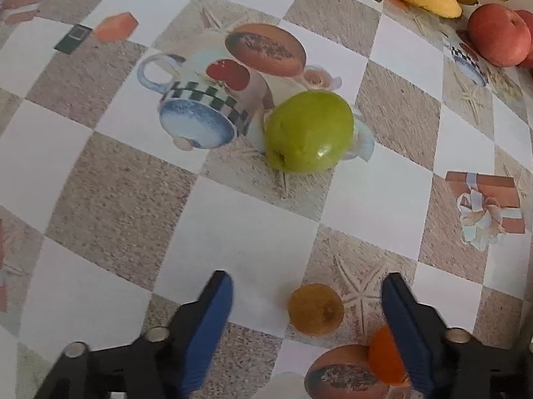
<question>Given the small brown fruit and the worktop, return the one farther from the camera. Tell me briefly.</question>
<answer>The worktop is more distant.</answer>
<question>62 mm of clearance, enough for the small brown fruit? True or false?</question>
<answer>True.</answer>
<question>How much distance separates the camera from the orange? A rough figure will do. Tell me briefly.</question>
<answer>Somewhere near 125 mm.</answer>
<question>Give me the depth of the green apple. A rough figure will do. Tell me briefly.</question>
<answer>That's 127 mm.</answer>
